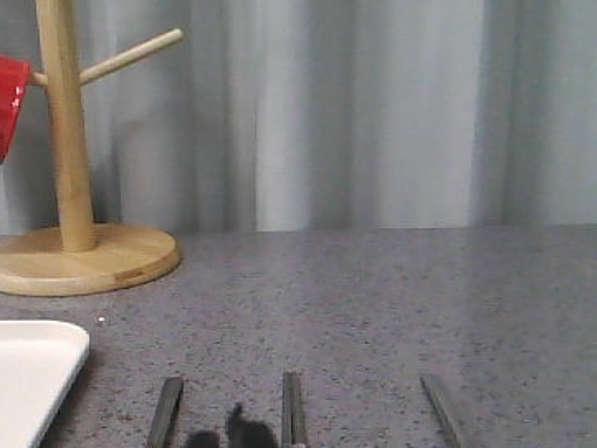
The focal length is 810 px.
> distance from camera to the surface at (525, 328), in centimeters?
I'd say 47.7 cm.
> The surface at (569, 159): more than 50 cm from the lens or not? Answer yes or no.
yes
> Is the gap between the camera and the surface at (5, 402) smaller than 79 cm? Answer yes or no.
yes
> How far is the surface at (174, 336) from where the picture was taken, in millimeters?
462 mm or so.
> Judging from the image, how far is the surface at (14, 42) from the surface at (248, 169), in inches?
Looks like 8.4 in.
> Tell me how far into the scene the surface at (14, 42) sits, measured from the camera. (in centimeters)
I'd estimate 63.5 cm.
